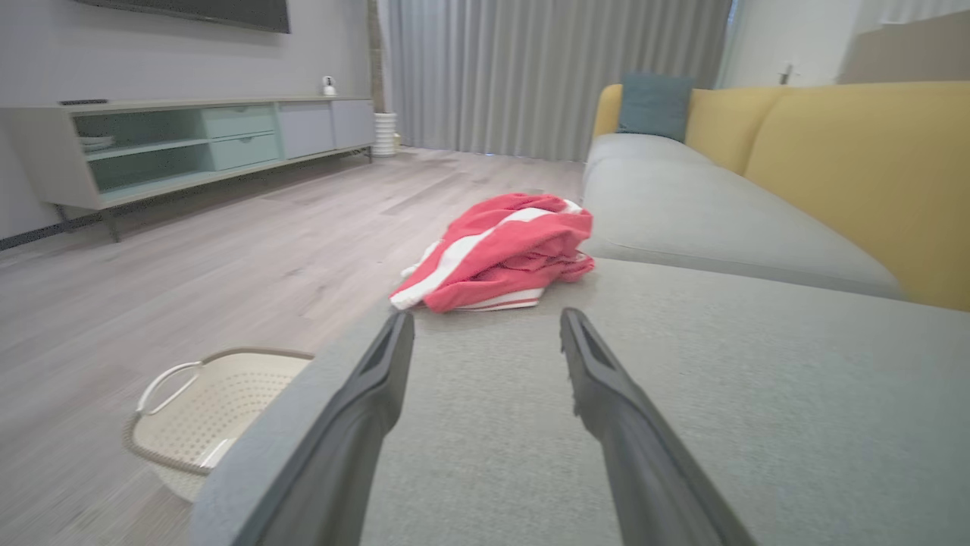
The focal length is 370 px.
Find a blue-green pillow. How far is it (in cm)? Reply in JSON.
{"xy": [655, 93], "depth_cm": 247.1}
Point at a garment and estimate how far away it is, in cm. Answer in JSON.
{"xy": [503, 252], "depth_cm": 37.8}
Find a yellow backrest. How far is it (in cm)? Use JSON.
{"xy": [860, 152], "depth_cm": 82.4}
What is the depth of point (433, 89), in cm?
374.5
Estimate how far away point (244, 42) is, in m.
2.16
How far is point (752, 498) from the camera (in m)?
0.21
